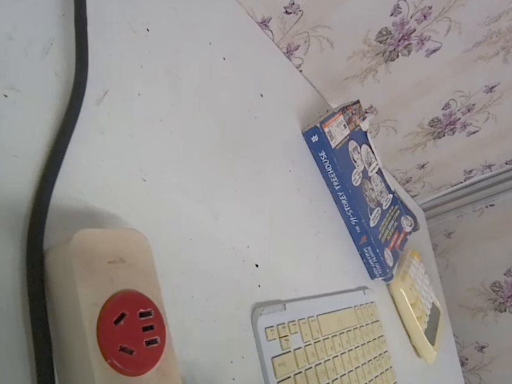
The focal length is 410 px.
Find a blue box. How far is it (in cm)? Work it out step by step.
Position in the image: (380, 221)
Opposite edges: (328, 115), (398, 258)
Span in the image = sqrt((398 - 328)^2 + (258 - 115)^2) = 159 px
Physical span: about 19.5 cm
Depth = focal length * physical span / span in the image = 410 * 19.5 / 159 = 50.3 cm
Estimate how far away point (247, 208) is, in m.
0.351
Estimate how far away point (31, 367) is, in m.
0.182
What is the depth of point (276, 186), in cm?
40.1
